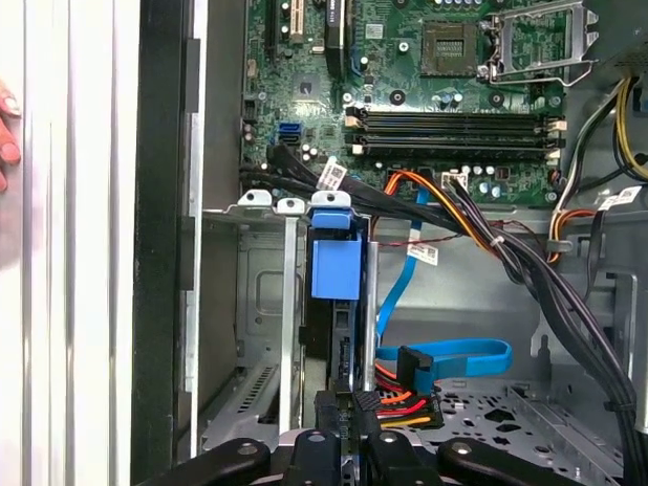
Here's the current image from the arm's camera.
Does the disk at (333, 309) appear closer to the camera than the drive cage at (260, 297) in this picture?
yes
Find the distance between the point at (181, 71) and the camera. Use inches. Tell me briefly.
The camera sees the point at (181, 71) at a depth of 7 in.
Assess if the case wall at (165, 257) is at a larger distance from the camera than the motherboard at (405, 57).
no
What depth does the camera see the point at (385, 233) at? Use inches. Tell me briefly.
The depth of the point at (385, 233) is 11 in.
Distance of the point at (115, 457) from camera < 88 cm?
yes
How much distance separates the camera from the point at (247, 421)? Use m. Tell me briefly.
From the lens, the point at (247, 421) is about 0.23 m away.
